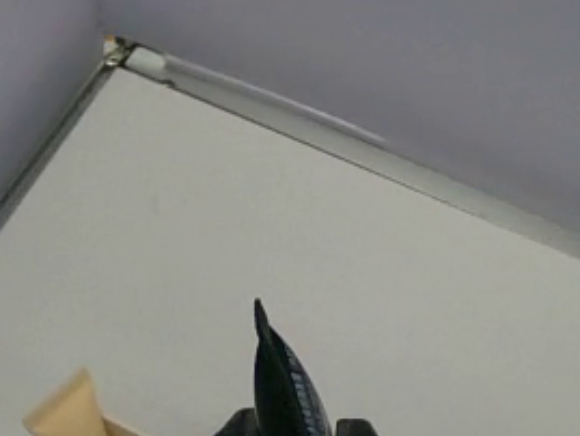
<question>Please report the distance between the lens and the thin black stick at (292, 409). Spell it out.</question>
<answer>Eleven centimetres</answer>
<question>Please report the distance between the lens and pixel (309, 322). Spell it out.</question>
<answer>Fifty-one centimetres</answer>
<question>Please report the distance between the lens and pixel (173, 150). Spell it out.</question>
<answer>Fifty-seven centimetres</answer>
<question>Please report the distance between the lens and pixel (37, 98). Spell it out.</question>
<answer>Fifty-seven centimetres</answer>
<question>Please report the distance between the lens and pixel (104, 104). Spell it out.</question>
<answer>Fifty-eight centimetres</answer>
<question>Please report the distance between the lens and pixel (361, 331). Spell it out.</question>
<answer>Fifty-one centimetres</answer>
<question>Guess how far pixel (561, 5) is from the lens. Spell it out.</question>
<answer>Forty-six centimetres</answer>
<question>Pixel (160, 260) is how far from the thin black stick at (292, 409)? Spell it out.</question>
<answer>Forty-two centimetres</answer>
